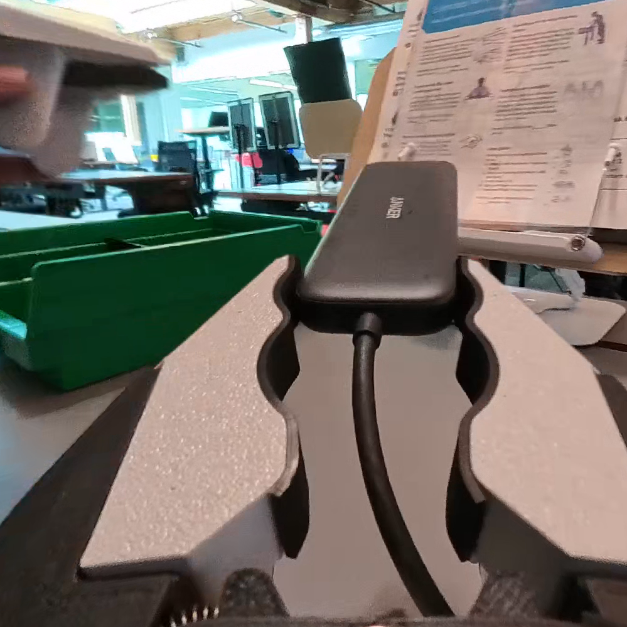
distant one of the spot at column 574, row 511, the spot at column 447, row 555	the spot at column 447, row 555
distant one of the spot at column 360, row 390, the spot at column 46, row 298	the spot at column 46, row 298
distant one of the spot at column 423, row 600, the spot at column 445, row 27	the spot at column 445, row 27
